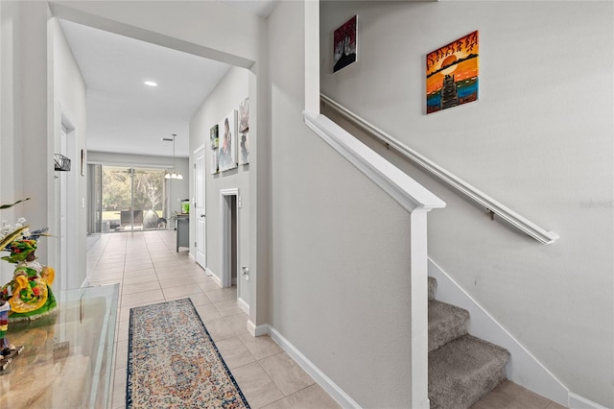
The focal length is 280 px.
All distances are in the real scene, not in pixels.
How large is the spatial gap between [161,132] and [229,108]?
4.41 meters

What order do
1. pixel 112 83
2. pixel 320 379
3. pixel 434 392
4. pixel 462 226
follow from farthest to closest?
pixel 112 83
pixel 462 226
pixel 320 379
pixel 434 392

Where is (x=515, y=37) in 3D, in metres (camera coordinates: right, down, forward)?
(1.43, -1.14, 1.89)

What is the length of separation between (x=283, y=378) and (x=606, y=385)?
6.30 feet

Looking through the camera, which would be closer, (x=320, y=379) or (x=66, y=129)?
(x=320, y=379)

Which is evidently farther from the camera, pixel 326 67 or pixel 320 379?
pixel 326 67

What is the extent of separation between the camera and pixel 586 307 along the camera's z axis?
1.64 metres

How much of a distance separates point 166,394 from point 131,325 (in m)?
1.24

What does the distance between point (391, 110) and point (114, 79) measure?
3.91 meters

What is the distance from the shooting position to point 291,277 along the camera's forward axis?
2205 mm

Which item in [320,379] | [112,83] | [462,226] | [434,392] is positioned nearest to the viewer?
[434,392]

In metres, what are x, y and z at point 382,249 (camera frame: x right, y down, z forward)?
(0.38, 0.23, 1.39)

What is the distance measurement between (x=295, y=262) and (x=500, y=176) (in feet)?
5.36

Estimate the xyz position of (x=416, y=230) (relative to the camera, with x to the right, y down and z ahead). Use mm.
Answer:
(493, 118, 1238)

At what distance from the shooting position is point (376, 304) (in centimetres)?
143

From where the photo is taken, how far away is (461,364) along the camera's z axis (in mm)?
1775

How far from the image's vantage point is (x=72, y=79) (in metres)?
3.24

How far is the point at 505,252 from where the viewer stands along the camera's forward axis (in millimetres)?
1975

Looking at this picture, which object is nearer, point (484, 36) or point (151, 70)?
point (484, 36)

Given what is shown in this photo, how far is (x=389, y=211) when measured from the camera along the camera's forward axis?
135cm

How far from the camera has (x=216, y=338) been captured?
2.52 meters

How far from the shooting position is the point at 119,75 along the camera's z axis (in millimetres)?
3850

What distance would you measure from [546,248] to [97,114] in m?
7.36
